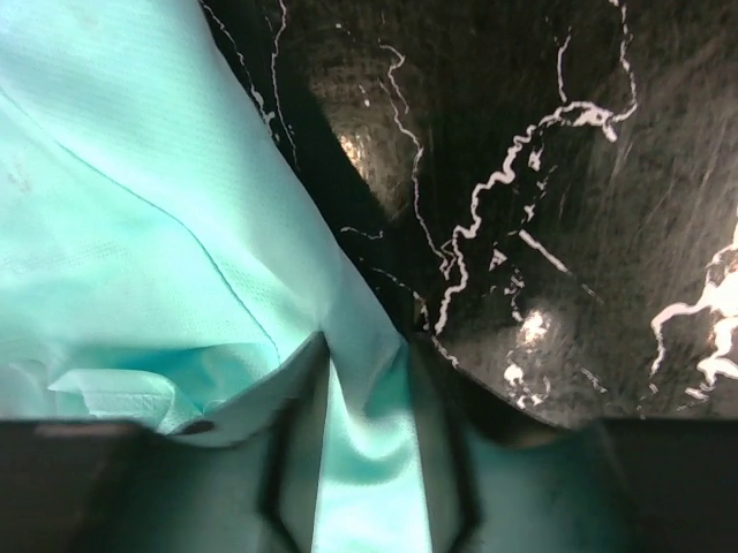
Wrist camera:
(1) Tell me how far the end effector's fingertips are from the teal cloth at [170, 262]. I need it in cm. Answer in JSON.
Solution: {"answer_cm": 7.0}
